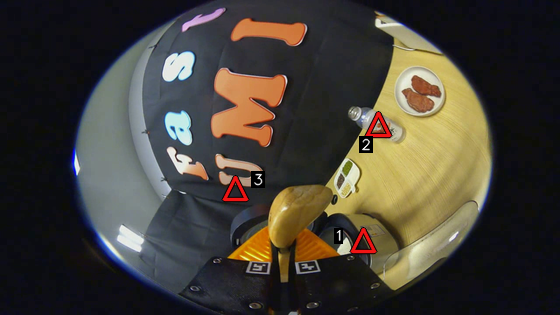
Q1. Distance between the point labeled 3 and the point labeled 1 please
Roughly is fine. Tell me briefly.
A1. Roughly 824 millimetres in a straight line.

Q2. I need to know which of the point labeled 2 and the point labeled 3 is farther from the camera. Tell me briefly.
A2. The point labeled 3, by depth.

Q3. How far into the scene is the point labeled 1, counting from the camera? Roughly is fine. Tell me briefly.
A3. About 169 millimetres from the camera.

